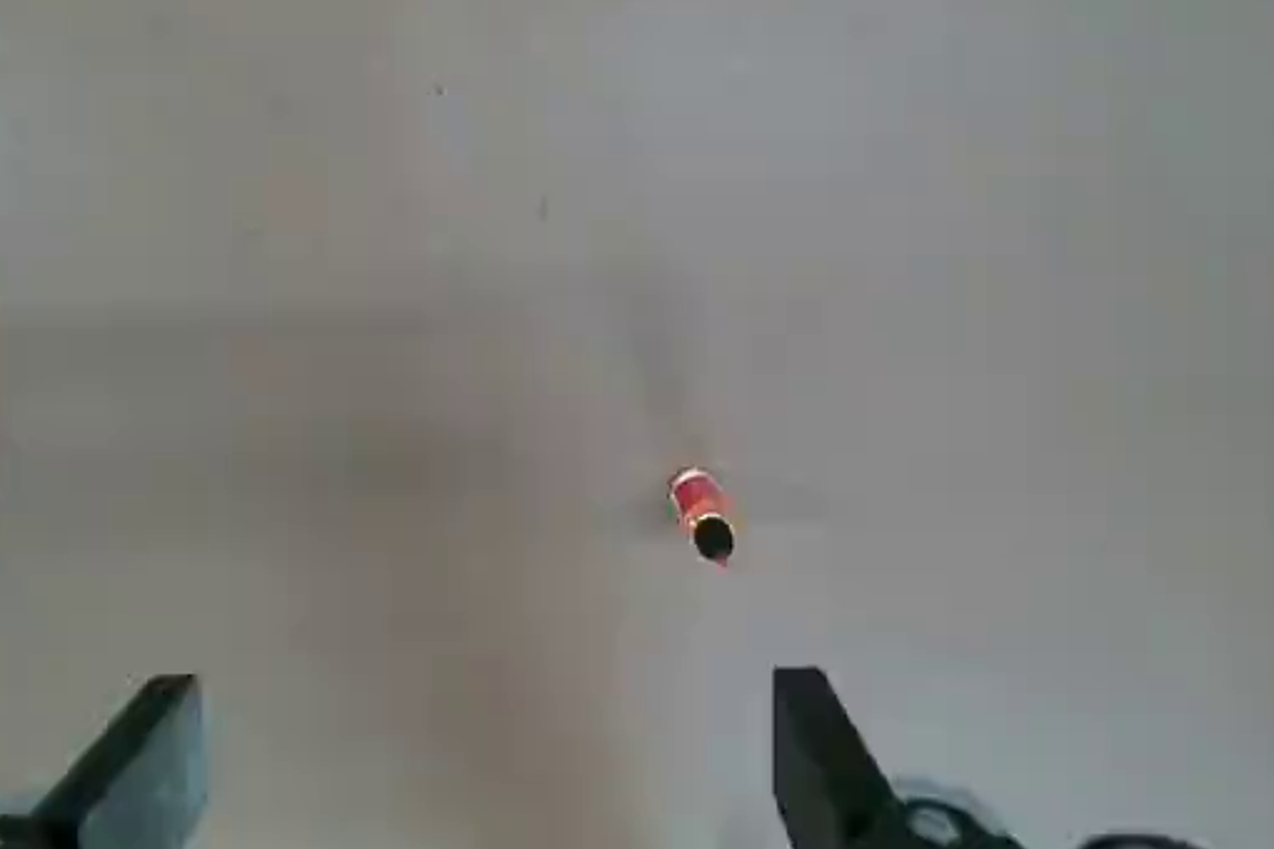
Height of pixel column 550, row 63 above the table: 0.0 inches.
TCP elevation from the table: 19.7 inches.
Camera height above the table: 25.4 inches.
